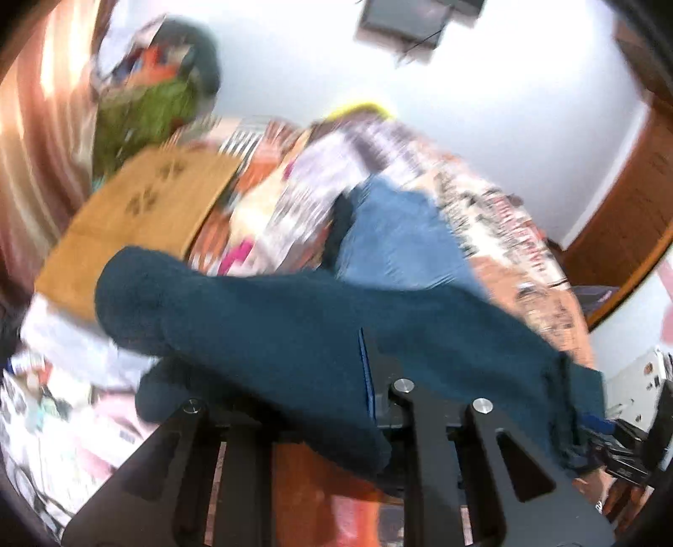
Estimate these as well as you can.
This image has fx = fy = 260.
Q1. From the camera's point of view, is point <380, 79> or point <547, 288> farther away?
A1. Point <380, 79>.

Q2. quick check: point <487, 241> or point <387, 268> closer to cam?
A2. Point <387, 268>.

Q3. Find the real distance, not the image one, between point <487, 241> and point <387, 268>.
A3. 263 millimeters.

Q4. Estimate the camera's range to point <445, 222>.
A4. 454 millimeters.

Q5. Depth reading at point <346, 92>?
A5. 1127 millimeters.

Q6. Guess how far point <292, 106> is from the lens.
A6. 1194 millimeters.

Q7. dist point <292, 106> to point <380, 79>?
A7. 500 millimeters.

